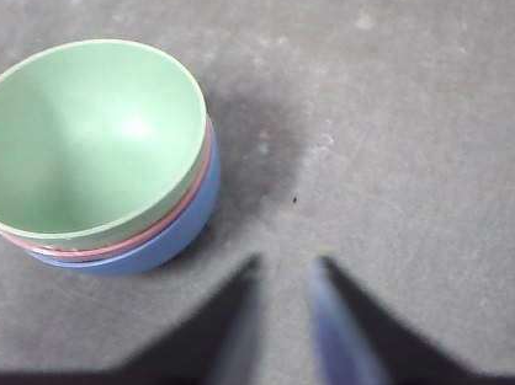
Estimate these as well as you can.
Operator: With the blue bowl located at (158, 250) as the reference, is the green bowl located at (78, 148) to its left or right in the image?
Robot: Left
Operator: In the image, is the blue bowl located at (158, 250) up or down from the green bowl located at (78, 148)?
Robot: Down
